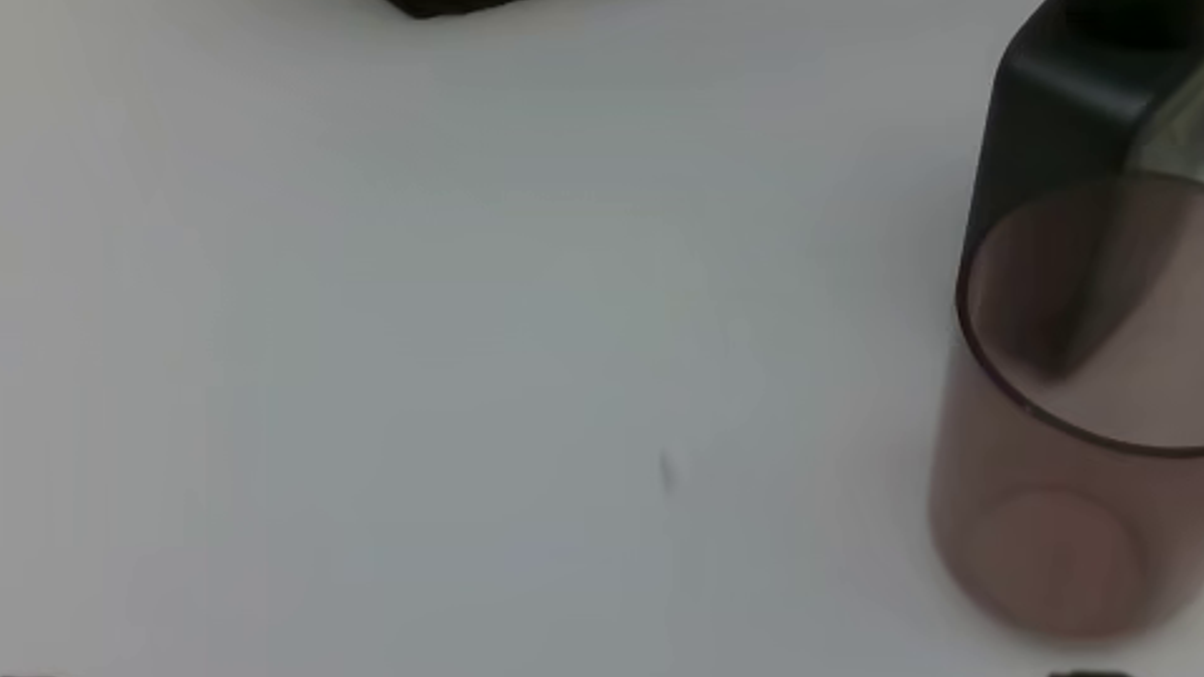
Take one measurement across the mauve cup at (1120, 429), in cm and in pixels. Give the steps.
Physical size ≈ 10.5 cm
Edge pixels: (1093, 635), (1154, 177)
Size in the image = √((1154 − 1093)² + (635 − 177)²) = 462 px
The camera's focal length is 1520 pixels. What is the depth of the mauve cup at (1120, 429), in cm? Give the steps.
Depth = focal length × physical size ÷ size in the image = 1520 × 10.5 ÷ 462 = 34.5 cm
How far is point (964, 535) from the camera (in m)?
0.35
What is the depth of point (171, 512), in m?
0.40
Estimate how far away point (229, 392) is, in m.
0.42
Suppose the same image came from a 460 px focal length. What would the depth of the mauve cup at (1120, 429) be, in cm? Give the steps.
Depth = focal length × physical size ÷ size in the image = 460 × 10.5 ÷ 462 = 10.5 cm
